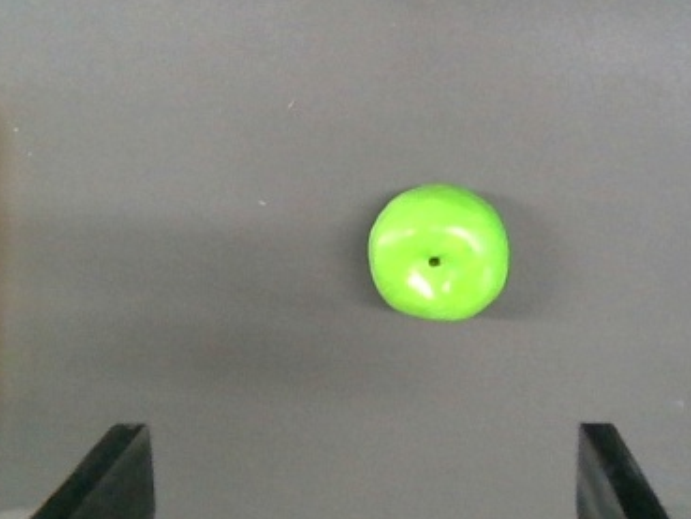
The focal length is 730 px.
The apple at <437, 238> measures 7.4 centimeters across.
